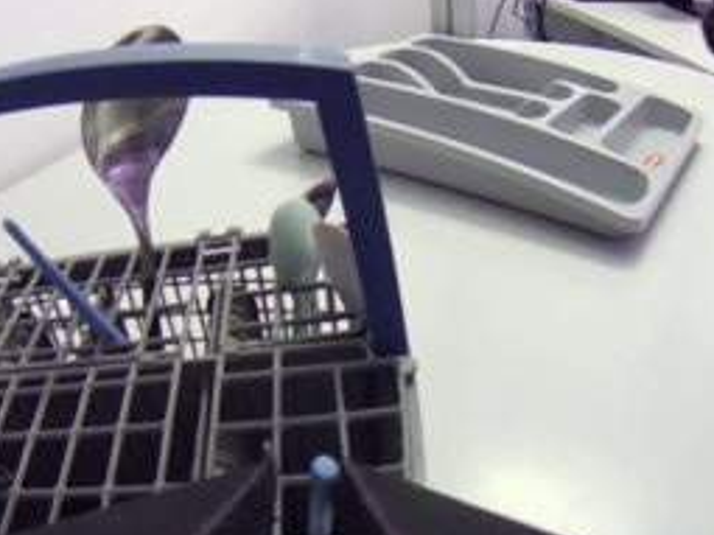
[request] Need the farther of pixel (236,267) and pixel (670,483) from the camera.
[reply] It would be pixel (670,483).
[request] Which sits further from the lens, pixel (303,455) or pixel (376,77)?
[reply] I'd go with pixel (376,77).
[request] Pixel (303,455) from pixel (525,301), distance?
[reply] Best guess: 270 mm.
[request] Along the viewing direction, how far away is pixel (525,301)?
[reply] 399 mm from the camera.
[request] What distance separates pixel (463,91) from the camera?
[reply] Its depth is about 687 mm.
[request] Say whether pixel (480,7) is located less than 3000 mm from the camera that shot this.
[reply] Yep.
